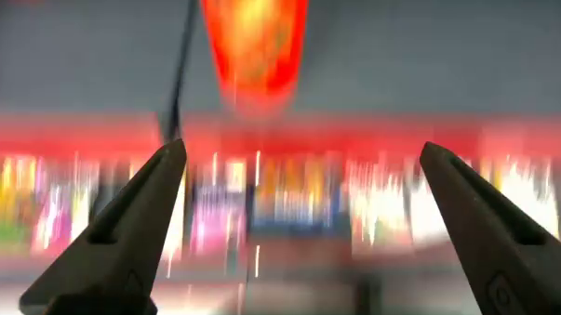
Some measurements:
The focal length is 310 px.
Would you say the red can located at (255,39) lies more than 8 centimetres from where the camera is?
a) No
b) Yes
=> b
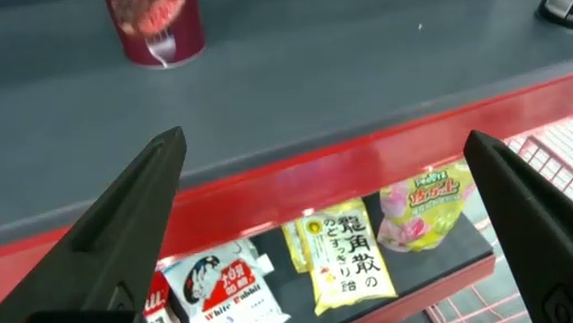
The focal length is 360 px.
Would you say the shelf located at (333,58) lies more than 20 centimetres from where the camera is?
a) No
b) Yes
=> b
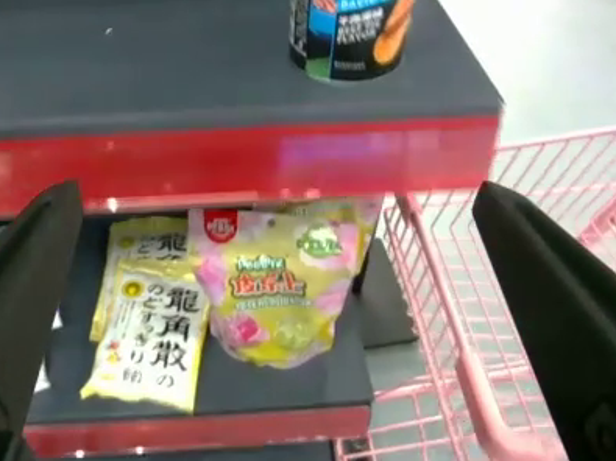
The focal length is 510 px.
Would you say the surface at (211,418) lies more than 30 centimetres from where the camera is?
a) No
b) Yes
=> b
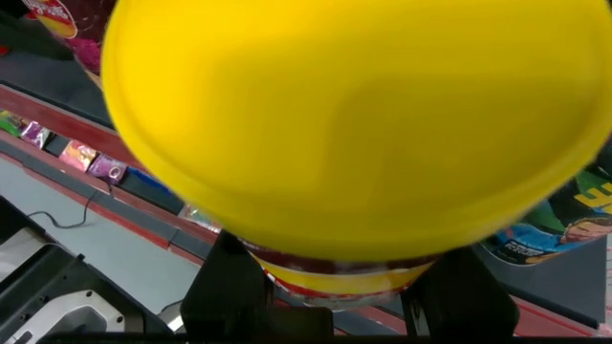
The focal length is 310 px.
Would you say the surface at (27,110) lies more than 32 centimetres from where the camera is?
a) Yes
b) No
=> a
